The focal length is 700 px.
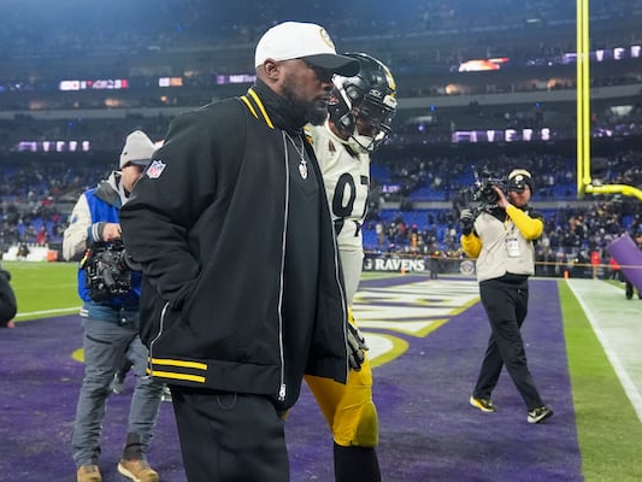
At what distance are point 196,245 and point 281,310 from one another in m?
0.33

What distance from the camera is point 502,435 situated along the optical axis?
4.99 metres

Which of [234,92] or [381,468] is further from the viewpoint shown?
[234,92]

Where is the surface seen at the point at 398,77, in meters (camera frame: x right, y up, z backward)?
(5.98, 12.67, -54.39)

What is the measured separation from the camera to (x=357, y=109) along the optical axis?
3258 mm

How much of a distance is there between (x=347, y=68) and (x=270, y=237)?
0.65m

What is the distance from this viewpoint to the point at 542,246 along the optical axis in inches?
1320

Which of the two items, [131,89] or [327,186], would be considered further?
[131,89]

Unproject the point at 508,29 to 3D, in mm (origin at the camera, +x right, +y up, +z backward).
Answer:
(13956, 15702, -52068)

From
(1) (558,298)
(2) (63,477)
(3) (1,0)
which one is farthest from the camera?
(3) (1,0)

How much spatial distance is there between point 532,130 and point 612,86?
644 centimetres

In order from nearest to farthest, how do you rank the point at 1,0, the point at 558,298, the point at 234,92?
1. the point at 558,298
2. the point at 234,92
3. the point at 1,0

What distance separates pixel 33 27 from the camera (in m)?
66.1

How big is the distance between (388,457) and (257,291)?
2670 millimetres

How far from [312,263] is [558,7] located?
5543 cm

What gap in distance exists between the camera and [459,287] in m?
23.0

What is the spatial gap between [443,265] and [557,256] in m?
5.42

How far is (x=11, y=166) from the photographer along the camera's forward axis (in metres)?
60.5

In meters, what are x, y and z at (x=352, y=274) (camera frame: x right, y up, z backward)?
(0.15, -0.16, -3.33)

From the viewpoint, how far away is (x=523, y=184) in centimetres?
570

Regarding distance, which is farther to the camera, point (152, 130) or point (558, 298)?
point (152, 130)

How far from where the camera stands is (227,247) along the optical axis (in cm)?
205

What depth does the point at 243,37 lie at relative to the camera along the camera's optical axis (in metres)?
60.0
